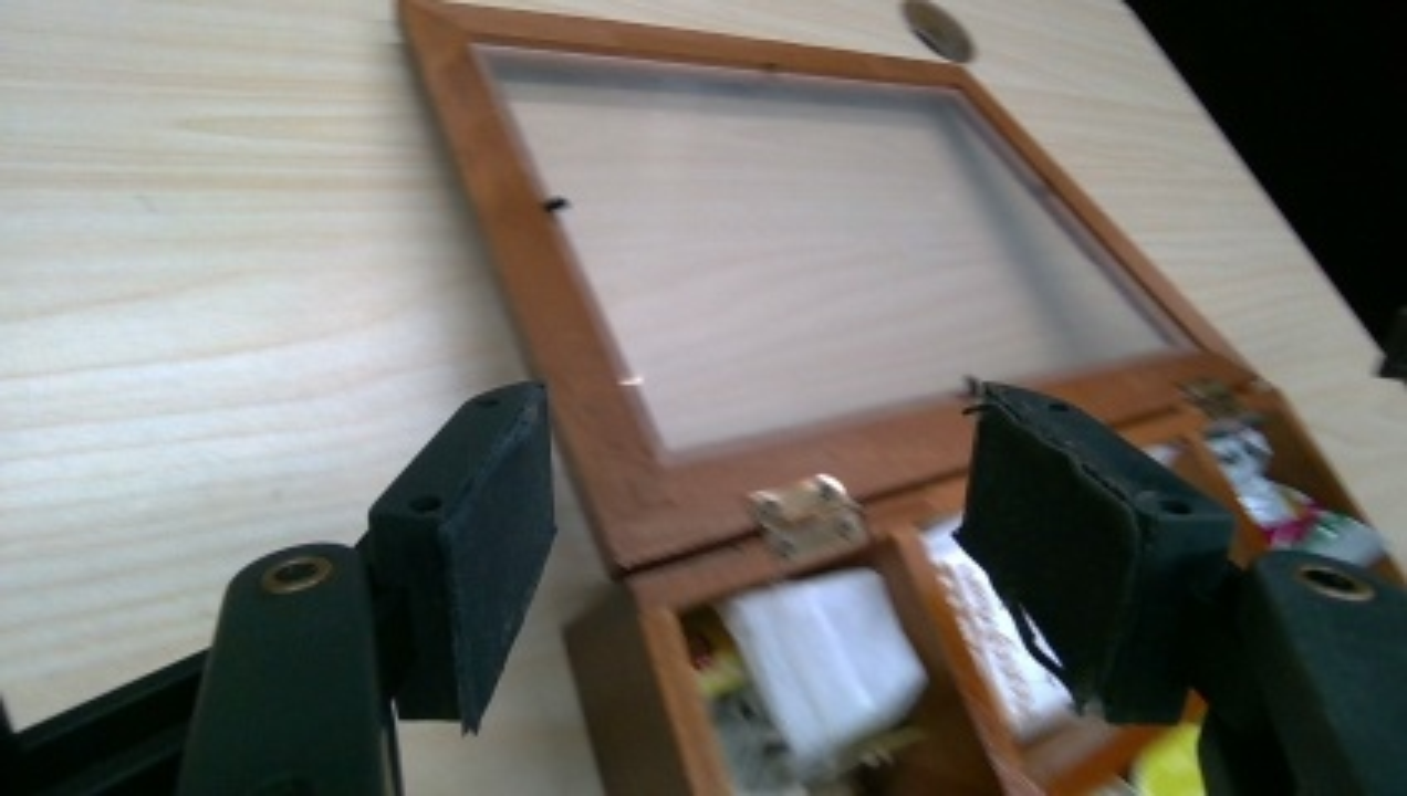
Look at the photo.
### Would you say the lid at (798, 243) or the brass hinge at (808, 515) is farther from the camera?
Looks like the lid.

